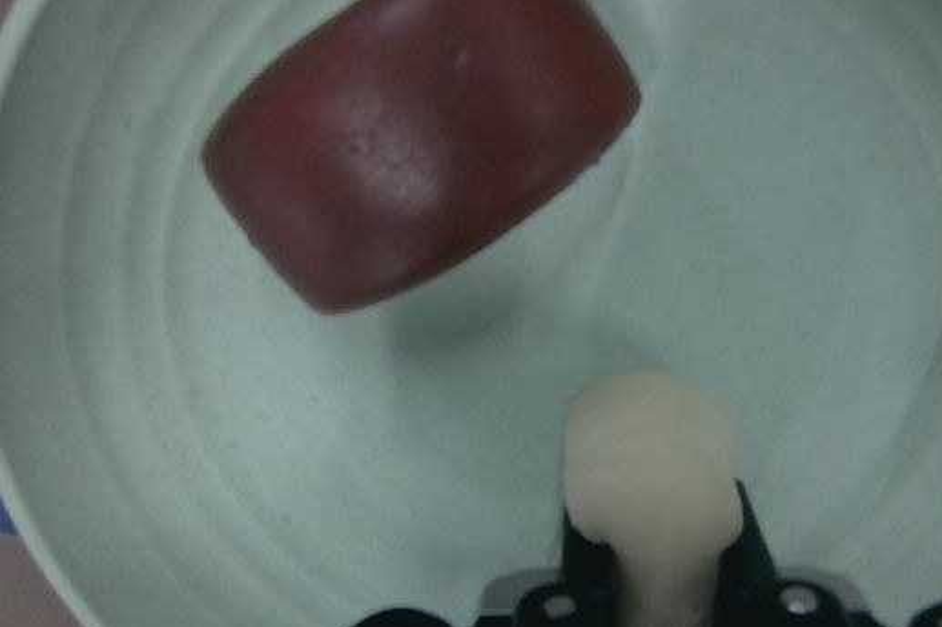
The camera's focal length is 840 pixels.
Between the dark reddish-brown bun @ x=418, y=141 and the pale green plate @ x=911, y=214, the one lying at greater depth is the pale green plate.
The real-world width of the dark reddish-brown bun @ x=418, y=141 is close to 36 mm.
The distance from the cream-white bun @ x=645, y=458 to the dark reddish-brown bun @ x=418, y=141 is 67 mm.
